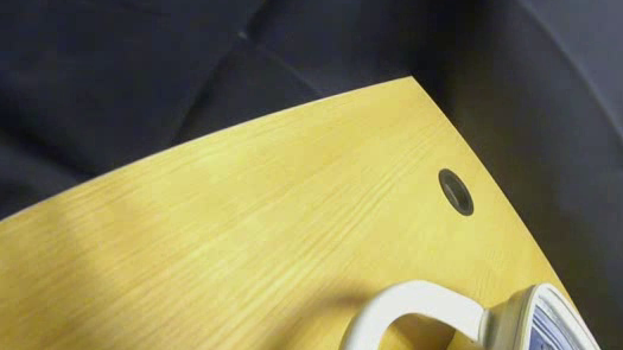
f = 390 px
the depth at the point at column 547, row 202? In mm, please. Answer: 409
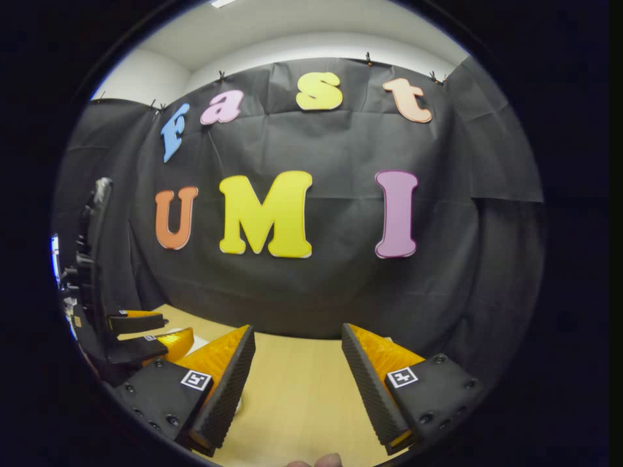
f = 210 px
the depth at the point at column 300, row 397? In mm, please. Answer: 412
